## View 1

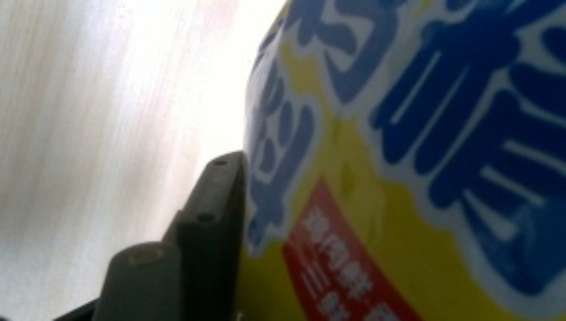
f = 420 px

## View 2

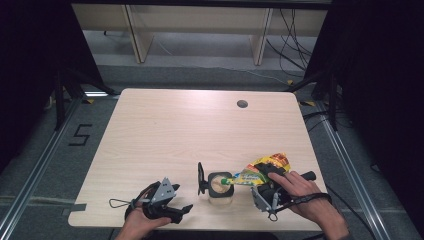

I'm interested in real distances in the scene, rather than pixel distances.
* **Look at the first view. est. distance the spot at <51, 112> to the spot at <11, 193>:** 3 centimetres.
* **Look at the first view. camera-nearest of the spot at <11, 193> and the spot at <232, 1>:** The spot at <11, 193>.
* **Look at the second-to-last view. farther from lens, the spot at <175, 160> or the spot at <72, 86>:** The spot at <175, 160>.
